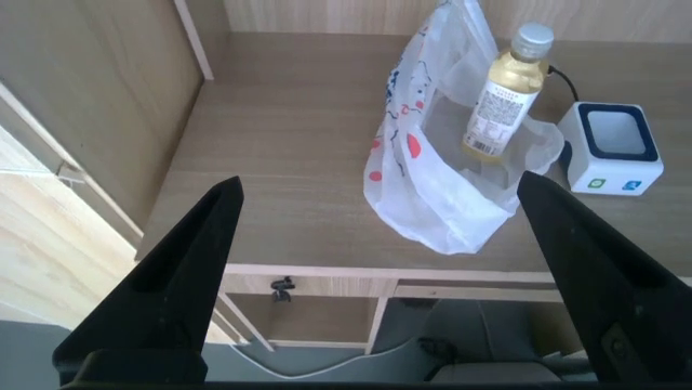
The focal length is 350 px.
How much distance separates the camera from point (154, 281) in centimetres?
8.7

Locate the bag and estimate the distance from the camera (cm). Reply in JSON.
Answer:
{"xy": [434, 163], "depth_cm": 36.9}

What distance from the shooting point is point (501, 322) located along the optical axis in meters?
1.073

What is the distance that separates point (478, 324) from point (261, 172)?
87.4cm

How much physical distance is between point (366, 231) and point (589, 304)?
0.351 meters

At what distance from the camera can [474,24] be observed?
0.507 meters

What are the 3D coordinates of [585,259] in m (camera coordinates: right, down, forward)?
(0.064, 0.014, 0.093)

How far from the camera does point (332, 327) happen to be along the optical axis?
968mm

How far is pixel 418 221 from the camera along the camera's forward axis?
40.2 centimetres

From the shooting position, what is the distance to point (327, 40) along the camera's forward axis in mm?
660

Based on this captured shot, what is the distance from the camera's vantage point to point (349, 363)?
39.98 inches

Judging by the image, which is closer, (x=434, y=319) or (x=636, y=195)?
(x=636, y=195)

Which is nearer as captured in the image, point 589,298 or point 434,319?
point 589,298

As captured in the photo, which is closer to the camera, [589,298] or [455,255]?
[589,298]

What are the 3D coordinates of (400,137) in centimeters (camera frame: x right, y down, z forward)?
(6.9, -7.9, 42.0)

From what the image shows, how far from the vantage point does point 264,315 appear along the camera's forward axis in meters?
0.896

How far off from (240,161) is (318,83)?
7.77 inches

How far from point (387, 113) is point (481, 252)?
211mm
